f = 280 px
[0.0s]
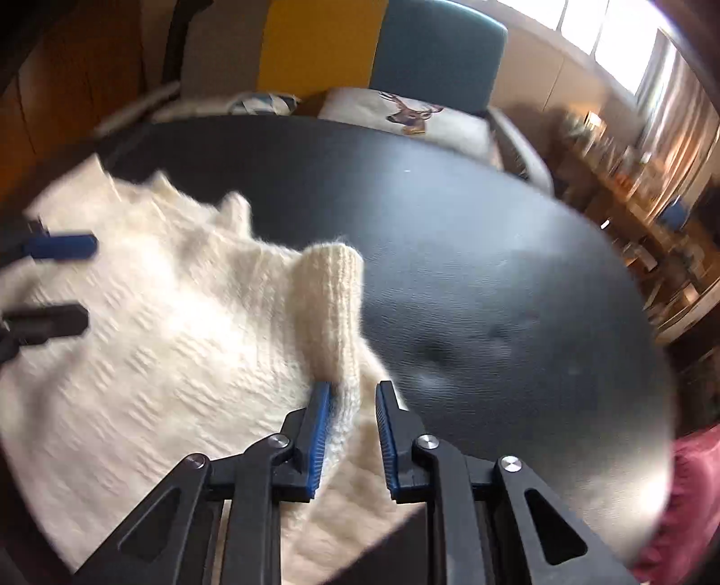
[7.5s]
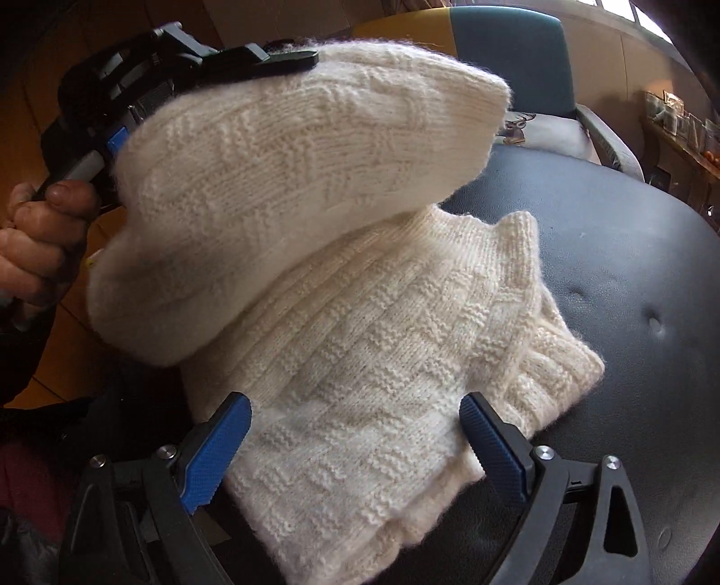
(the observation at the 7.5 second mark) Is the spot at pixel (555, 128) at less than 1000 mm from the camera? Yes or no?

Yes.

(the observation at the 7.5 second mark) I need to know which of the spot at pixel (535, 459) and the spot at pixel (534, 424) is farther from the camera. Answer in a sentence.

The spot at pixel (534, 424) sits farther back.

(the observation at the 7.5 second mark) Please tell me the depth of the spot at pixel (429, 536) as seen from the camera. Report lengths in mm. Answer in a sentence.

Its depth is about 111 mm.

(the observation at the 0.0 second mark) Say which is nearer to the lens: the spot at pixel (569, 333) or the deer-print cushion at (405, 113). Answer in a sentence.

The spot at pixel (569, 333) is nearer the lens.

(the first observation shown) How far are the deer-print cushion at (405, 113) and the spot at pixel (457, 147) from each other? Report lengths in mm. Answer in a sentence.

The distance is about 161 mm.

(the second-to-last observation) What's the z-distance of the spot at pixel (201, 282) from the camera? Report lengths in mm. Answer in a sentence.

It's roughly 134 mm from the lens.

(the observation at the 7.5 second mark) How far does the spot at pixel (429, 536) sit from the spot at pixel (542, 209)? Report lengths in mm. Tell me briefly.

About 327 mm, straight-line.

